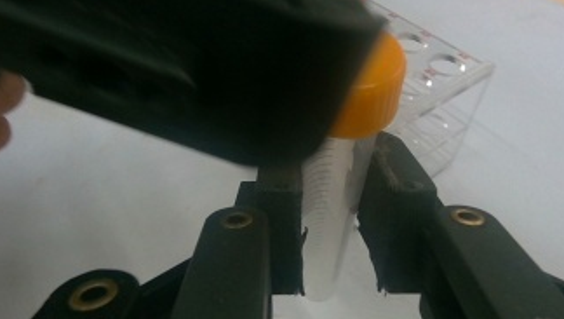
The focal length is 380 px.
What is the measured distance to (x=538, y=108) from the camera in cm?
25.9

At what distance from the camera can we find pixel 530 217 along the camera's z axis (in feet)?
0.67

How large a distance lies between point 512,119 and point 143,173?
0.25 m

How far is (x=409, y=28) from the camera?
0.20m

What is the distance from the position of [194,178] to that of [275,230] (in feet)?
0.53

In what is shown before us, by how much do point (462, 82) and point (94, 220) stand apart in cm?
20.3

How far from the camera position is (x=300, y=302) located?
0.18m

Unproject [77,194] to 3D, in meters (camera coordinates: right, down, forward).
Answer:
(-0.119, 0.020, 0.226)

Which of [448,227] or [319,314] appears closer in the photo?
[448,227]

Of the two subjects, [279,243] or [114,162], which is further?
[114,162]

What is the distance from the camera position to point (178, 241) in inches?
7.99

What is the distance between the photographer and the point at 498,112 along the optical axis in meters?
0.26

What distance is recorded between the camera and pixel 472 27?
0.33 metres

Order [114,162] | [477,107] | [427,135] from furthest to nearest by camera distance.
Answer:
[477,107], [114,162], [427,135]

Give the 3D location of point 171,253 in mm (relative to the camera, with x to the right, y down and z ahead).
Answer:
(-57, 49, 199)

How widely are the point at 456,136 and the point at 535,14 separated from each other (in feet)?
0.65

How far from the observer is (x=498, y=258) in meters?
0.06

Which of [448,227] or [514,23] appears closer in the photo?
[448,227]

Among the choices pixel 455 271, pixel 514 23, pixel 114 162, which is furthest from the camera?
pixel 514 23

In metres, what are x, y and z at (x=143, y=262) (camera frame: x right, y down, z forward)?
(-0.070, 0.052, 0.196)

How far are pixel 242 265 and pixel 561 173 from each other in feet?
0.79

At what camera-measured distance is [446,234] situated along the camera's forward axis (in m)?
0.07

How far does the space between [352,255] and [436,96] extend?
0.290ft
